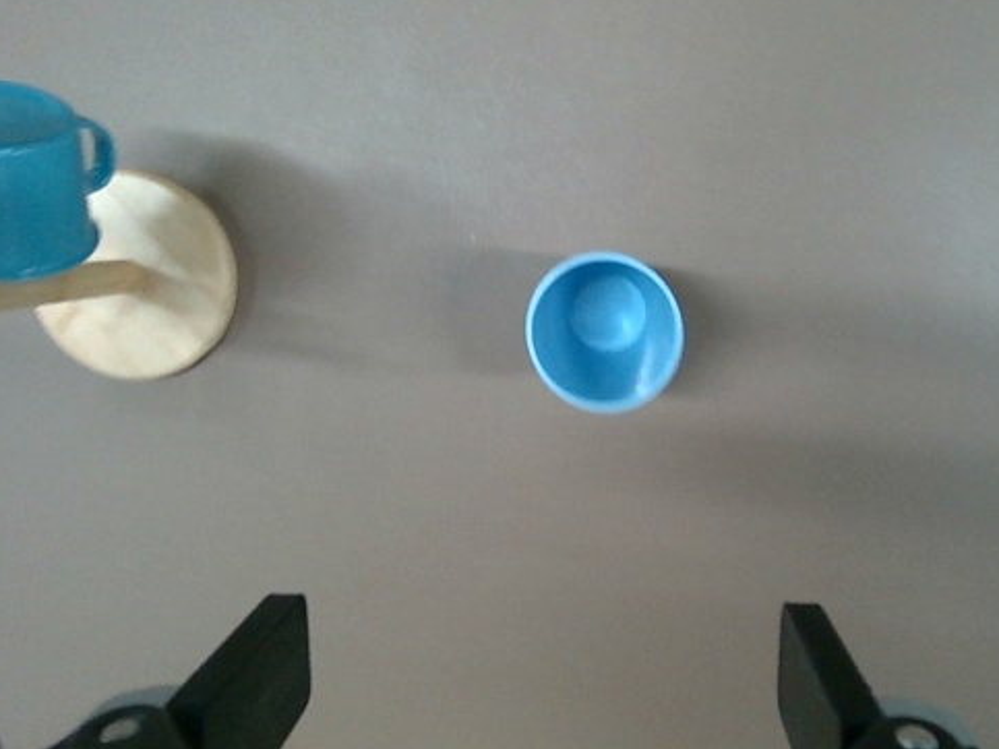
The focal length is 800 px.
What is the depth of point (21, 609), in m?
0.547
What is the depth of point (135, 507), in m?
0.533
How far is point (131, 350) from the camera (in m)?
0.505
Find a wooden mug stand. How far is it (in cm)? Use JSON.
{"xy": [145, 309], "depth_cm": 50.0}
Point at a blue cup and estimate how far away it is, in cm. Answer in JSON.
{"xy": [13, 181], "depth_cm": 35.2}
